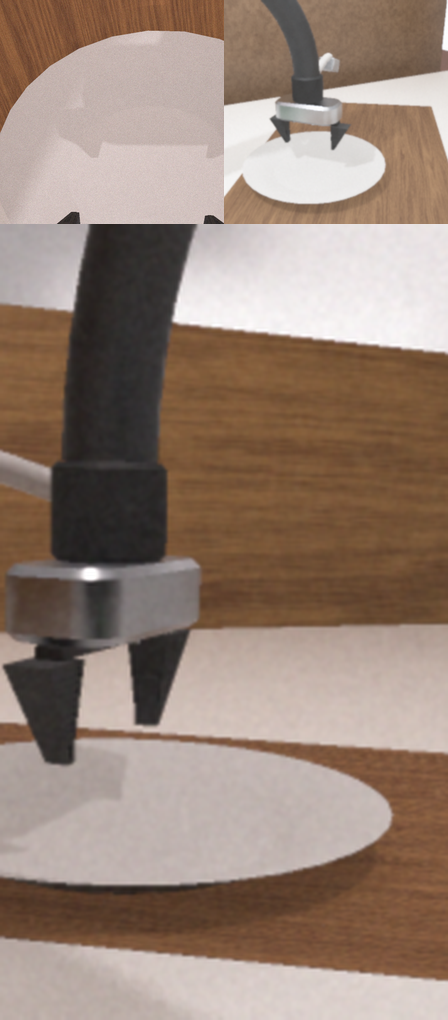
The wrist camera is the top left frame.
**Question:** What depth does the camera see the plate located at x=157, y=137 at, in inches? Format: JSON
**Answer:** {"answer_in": 6.2}

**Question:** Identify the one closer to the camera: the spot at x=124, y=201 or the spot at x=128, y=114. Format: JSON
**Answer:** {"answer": "spot at x=128, y=114"}

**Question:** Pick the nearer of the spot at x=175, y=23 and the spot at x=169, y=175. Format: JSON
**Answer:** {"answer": "spot at x=175, y=23"}

